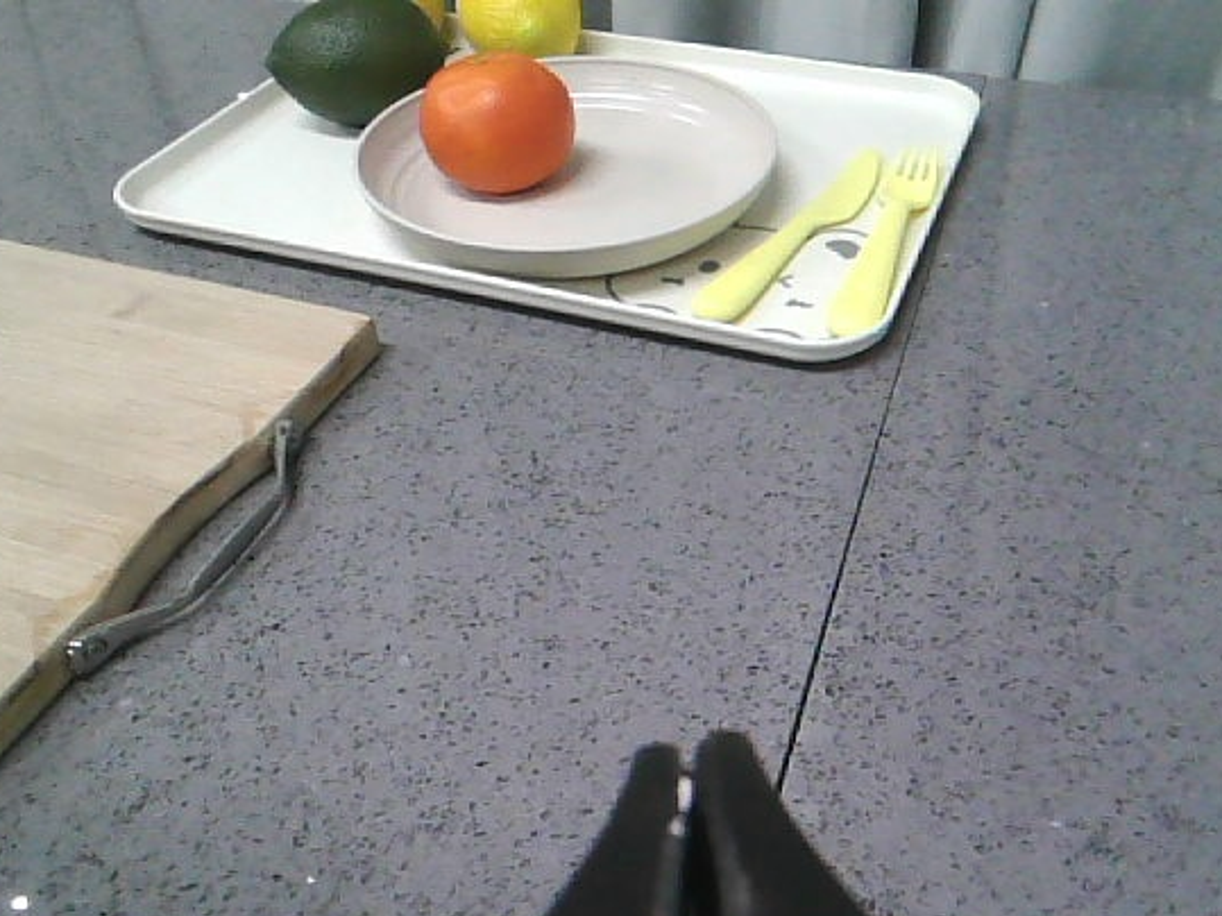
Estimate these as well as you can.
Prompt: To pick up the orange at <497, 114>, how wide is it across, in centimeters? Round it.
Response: 7

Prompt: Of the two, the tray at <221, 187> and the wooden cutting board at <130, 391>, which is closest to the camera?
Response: wooden cutting board

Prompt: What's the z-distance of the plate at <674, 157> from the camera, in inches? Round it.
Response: 23

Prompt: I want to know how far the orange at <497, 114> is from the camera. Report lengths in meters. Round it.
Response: 0.50

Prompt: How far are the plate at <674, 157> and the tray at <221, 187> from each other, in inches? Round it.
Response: 9

